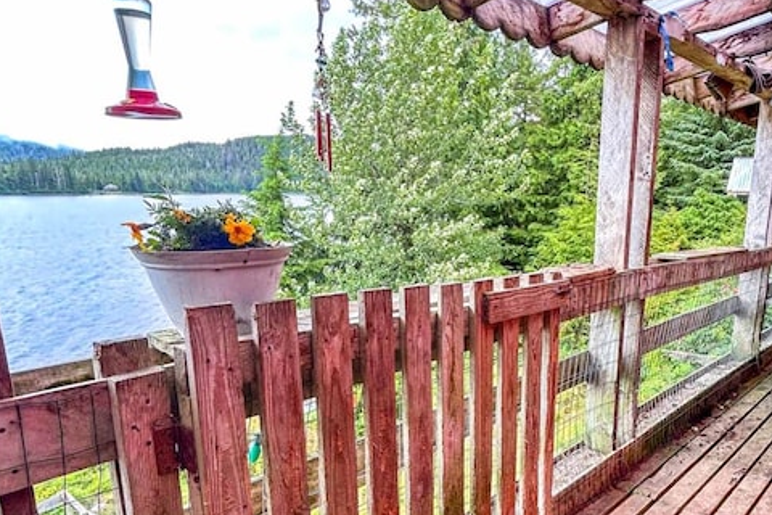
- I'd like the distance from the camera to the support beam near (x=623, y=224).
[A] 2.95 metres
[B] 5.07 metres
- A
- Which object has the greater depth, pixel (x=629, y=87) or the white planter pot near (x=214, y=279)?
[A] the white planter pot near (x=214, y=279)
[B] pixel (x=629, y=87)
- B
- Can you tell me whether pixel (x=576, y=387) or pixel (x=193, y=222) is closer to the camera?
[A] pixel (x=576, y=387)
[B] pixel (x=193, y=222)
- B
